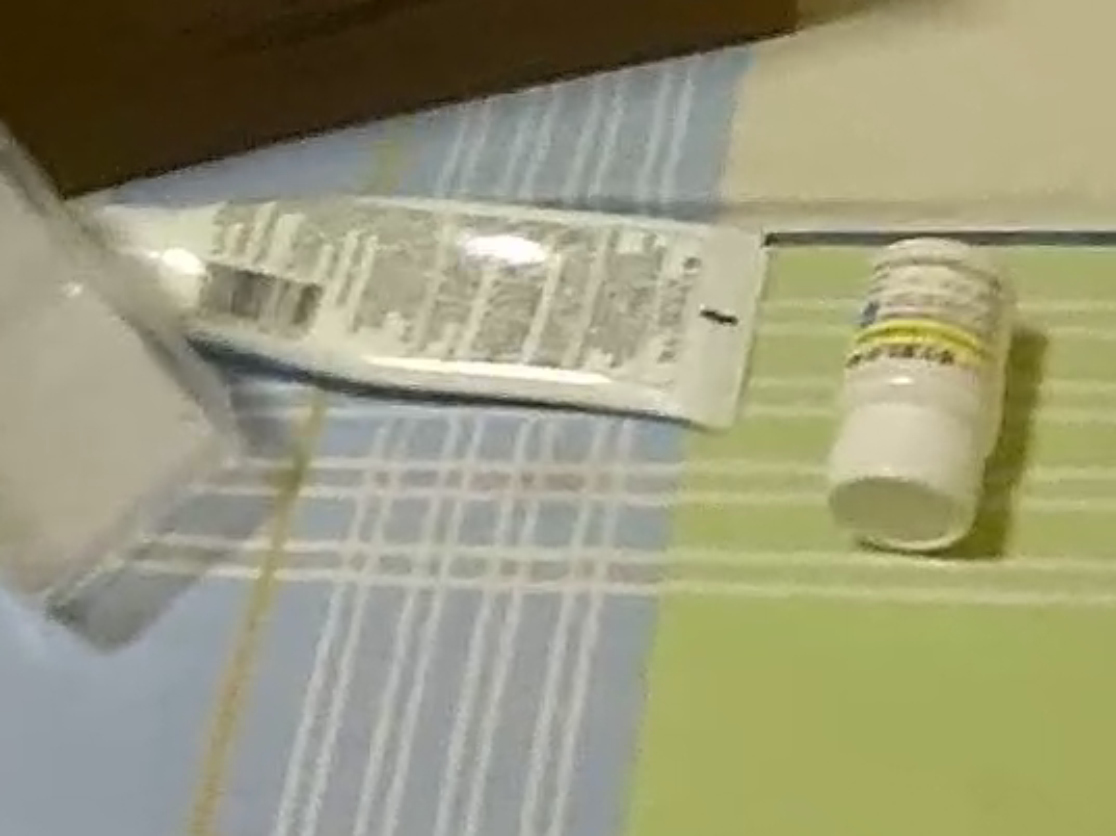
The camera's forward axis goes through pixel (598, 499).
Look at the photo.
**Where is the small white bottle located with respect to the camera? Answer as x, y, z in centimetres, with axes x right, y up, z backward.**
(4.8, 1.9, -24.3)

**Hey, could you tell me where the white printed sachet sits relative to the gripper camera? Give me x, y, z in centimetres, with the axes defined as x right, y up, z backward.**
(-2.4, 4.0, -29.6)

